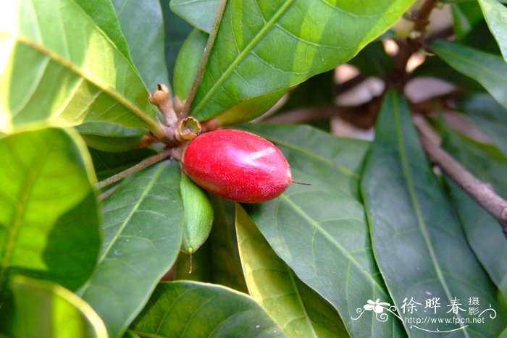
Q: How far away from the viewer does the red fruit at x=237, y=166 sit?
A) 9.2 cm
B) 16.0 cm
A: B
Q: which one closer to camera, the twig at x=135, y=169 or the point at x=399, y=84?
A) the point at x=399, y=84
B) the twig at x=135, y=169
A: B
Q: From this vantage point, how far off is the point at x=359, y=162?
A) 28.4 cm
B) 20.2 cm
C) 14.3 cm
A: B
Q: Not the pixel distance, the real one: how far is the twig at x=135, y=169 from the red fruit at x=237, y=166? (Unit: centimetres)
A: 2.5 cm
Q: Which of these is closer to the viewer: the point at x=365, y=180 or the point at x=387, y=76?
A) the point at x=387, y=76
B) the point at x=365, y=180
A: B
